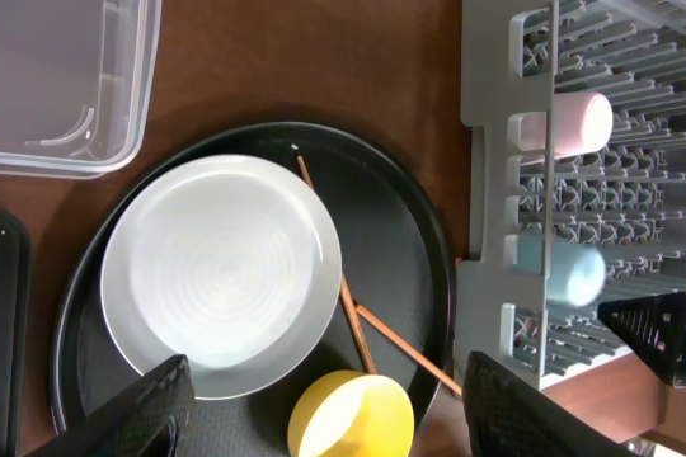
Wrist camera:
the blue cup at pixel (564,269) from gripper fingertips = 39.0 cm.
